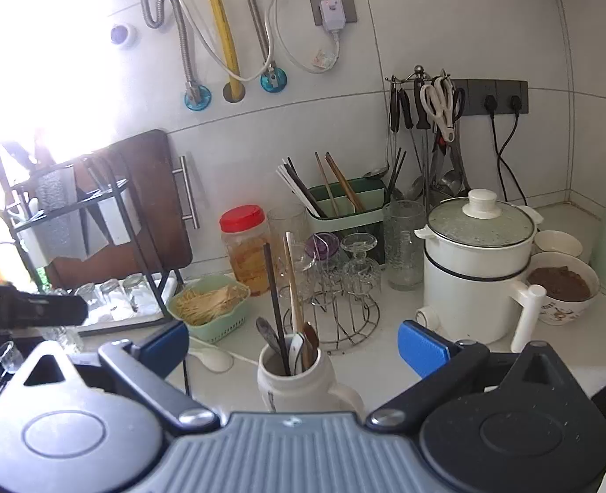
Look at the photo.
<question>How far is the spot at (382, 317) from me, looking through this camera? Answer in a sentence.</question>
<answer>The spot at (382, 317) sits 54.5 centimetres from the camera.</answer>
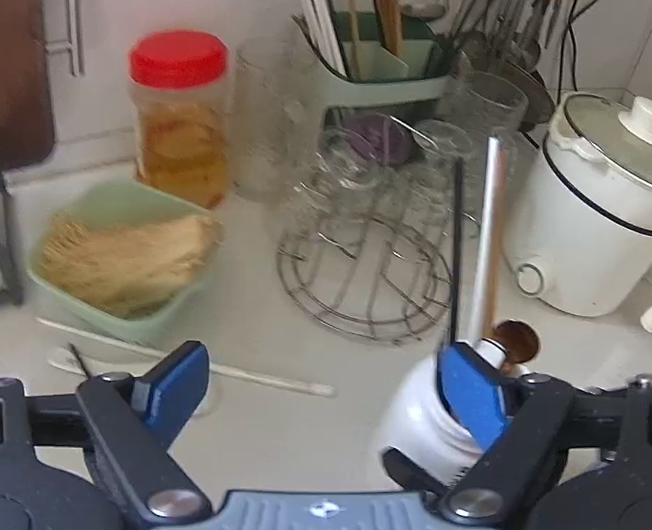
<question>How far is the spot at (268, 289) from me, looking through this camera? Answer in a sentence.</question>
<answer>The spot at (268, 289) sits 45.9 centimetres from the camera.</answer>
